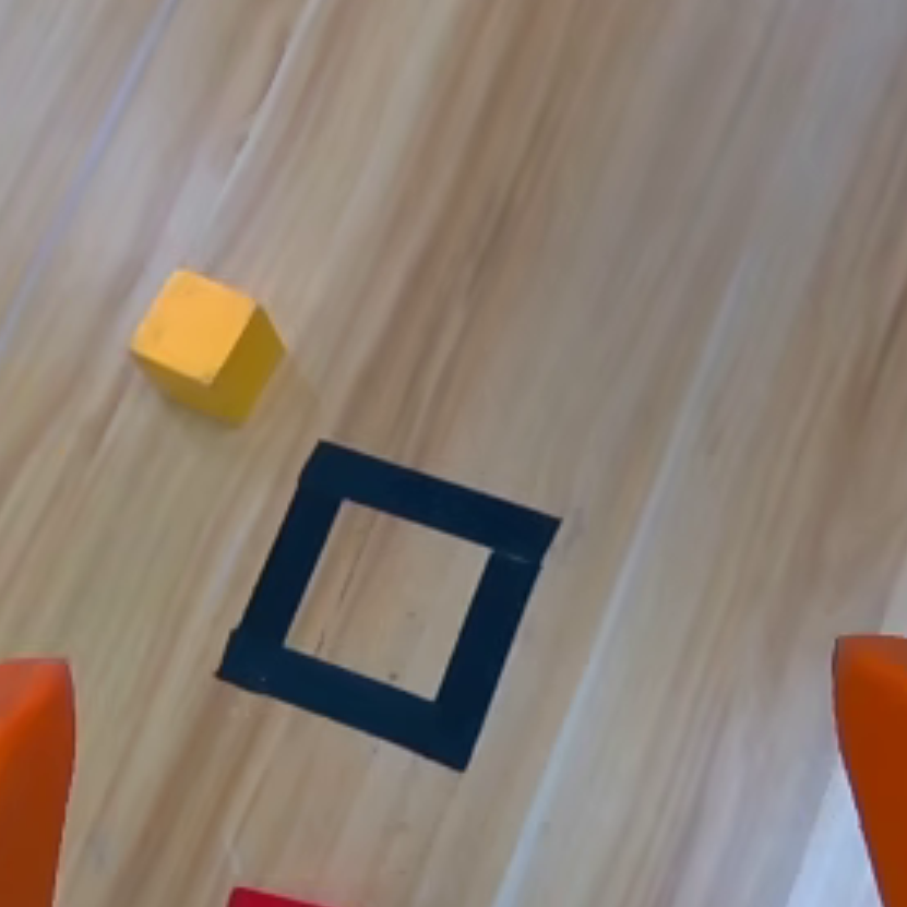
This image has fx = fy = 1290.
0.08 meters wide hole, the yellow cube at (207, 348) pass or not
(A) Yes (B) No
(A)
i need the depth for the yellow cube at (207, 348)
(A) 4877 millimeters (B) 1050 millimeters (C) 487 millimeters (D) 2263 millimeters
(C)
